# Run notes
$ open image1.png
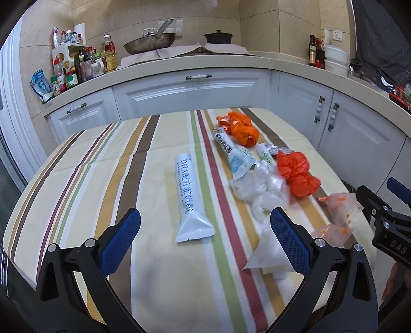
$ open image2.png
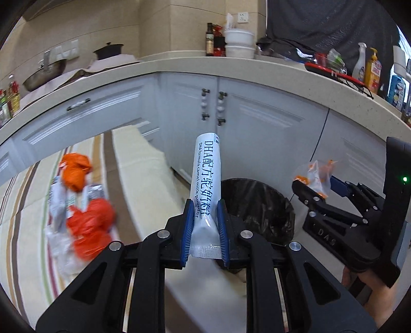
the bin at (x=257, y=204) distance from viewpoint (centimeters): 48.4
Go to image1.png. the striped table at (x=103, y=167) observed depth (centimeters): 27.7
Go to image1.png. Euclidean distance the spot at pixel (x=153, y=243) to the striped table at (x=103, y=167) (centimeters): 21.0
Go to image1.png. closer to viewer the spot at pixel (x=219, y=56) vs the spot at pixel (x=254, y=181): spot at pixel (x=254, y=181)
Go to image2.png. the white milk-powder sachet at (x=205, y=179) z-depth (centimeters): 13.2
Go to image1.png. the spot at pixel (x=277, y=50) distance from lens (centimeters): 70.7
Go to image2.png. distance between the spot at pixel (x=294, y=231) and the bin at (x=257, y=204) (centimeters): 19.4
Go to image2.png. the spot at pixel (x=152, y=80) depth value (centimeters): 67.3
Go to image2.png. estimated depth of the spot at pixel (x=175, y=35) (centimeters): 64.6
